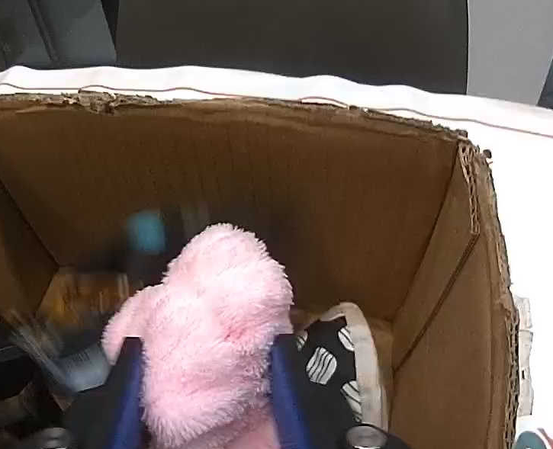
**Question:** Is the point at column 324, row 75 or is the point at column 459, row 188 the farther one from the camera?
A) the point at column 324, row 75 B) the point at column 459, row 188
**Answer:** A

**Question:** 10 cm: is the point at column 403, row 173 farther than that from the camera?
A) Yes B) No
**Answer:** A

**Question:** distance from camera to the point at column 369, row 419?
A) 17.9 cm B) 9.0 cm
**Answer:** A

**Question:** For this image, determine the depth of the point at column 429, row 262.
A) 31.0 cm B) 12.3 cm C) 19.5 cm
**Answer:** C

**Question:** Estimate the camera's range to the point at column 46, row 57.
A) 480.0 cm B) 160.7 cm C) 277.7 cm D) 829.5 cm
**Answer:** B

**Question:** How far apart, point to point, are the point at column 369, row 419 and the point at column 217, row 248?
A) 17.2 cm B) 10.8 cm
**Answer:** B

